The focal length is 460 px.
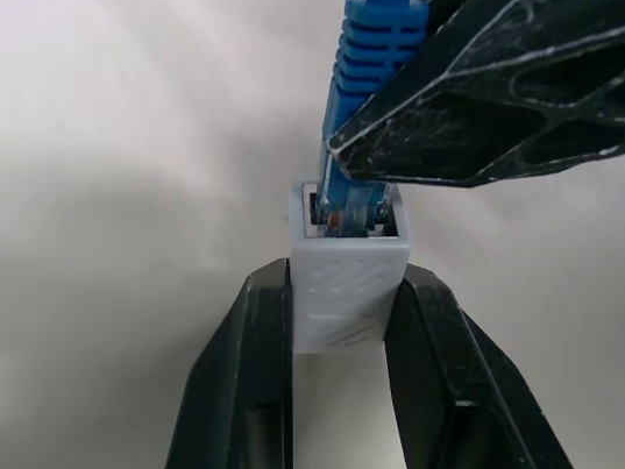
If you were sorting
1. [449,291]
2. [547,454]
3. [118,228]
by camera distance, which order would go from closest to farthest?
[547,454] < [449,291] < [118,228]

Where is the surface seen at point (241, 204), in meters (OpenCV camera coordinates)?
(-0.019, -0.008, 0.120)

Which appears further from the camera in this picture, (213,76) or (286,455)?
(213,76)

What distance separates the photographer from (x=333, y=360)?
10.0 centimetres

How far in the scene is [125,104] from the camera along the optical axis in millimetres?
128

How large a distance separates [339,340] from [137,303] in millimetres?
48

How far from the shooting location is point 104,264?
0.353 ft

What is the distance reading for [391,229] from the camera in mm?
81

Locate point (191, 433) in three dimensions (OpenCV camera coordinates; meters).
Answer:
(-0.016, 0.026, 0.059)

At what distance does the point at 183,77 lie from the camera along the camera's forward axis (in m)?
0.13

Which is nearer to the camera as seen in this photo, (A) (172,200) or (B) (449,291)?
(B) (449,291)

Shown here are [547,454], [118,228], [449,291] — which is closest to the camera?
[547,454]

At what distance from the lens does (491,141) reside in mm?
68

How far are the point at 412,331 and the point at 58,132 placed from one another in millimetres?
105

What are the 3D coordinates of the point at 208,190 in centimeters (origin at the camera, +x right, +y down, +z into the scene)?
(-2.7, -1.2, 12.0)

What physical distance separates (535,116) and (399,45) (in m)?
0.02

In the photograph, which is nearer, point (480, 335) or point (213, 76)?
point (480, 335)

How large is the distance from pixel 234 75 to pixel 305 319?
81 mm

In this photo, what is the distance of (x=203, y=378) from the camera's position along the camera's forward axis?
2.52 inches

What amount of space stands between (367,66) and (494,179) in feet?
0.09

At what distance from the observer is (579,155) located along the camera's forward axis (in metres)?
0.07

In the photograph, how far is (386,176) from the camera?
0.07 meters

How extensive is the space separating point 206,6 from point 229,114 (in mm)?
41
